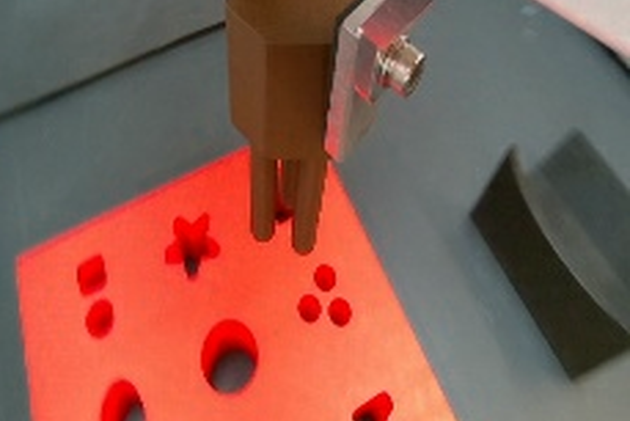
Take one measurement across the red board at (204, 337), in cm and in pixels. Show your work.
True size ≈ 25.1 cm
Opposite edges: (23, 337), (414, 337)
Size in the image = 414 − 23 = 391 px
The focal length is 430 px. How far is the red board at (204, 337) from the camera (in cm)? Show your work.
Depth = focal length × true size ÷ size in the image = 430 × 25.1 ÷ 391 = 27.6 cm
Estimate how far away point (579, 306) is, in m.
0.290
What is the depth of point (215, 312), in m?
0.283
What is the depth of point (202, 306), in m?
0.284
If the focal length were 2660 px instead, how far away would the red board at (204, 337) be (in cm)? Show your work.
Depth = focal length × true size ÷ size in the image = 2660 × 25.1 ÷ 391 = 170.8 cm
